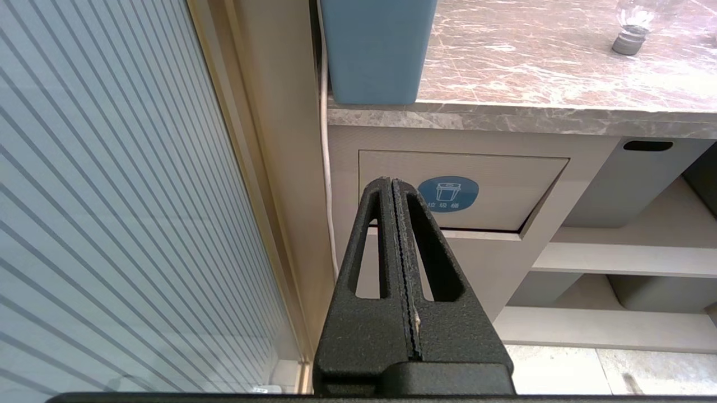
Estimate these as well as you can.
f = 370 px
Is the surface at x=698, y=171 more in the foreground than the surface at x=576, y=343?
yes
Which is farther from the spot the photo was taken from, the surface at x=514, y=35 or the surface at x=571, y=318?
the surface at x=571, y=318
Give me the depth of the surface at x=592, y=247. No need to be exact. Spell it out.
twenty-nine inches
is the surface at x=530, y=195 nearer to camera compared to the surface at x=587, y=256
yes
